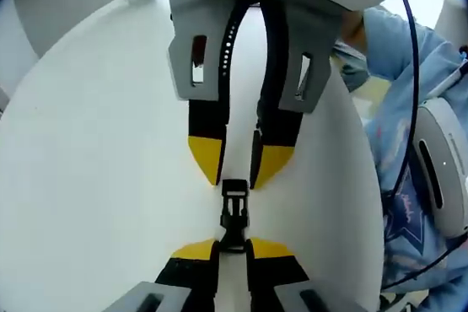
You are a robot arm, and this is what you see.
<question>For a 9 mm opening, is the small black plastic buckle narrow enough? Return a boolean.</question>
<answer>false</answer>
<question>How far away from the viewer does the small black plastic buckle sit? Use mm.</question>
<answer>123 mm</answer>
